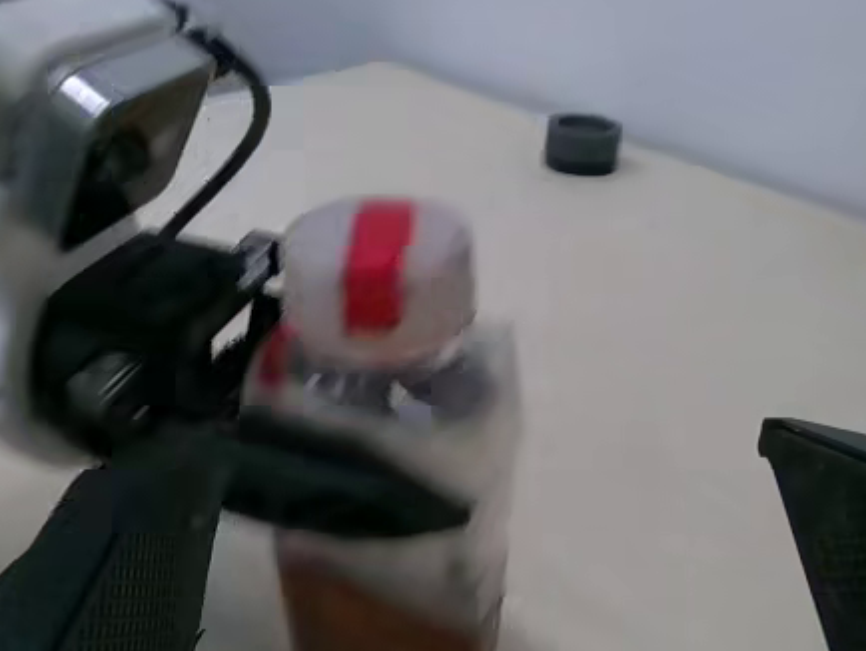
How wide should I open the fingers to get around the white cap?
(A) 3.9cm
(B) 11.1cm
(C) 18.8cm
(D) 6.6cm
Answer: (A)
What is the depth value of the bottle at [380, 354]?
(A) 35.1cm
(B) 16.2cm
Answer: (B)
